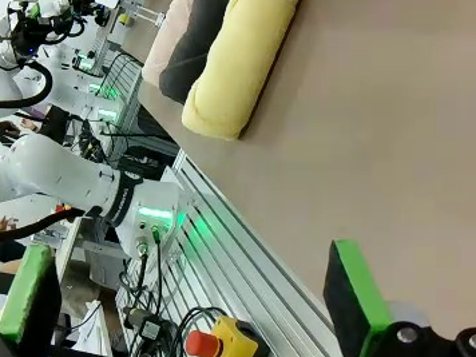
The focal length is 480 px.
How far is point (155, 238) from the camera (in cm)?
103.3
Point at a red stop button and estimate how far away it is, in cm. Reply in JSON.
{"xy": [221, 348], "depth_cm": 62.1}
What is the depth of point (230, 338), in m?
0.626
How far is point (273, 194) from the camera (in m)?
0.490
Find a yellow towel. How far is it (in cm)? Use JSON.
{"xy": [240, 52], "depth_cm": 55.9}
